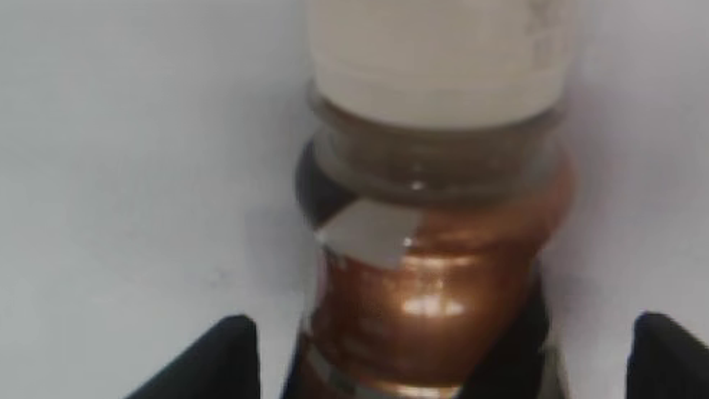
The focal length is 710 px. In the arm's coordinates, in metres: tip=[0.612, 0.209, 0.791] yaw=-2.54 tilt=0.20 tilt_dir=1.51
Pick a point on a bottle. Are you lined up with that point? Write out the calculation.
Bottle: pixel (430, 290)
Where the gripper would land: (443, 366)
Error right in the image ~ 0.000 m
Error up in the image ~ 0.035 m
Image right, in the arm's axes = (cos(yaw), sin(yaw)) = (cos(-2.54), sin(-2.54)) = (-0.824, -0.566)
Image up, in the arm's axes = (-sin(yaw), cos(yaw)) = (0.566, -0.824)
Move = error right * image right + error up * image up = 0.000 * (-0.824, -0.566) + 0.035 * (0.566, -0.824) = (0.020, -0.029) m
Goal = tip + move = (0.612, 0.209) + (0.020, -0.029) = (0.632, 0.180) m
Length of the move = sqrt(0.020**2 + (-0.029)**2) = 0.035 m
Lined up (within 0.02 m)? 0.035 >= 0.02, so no
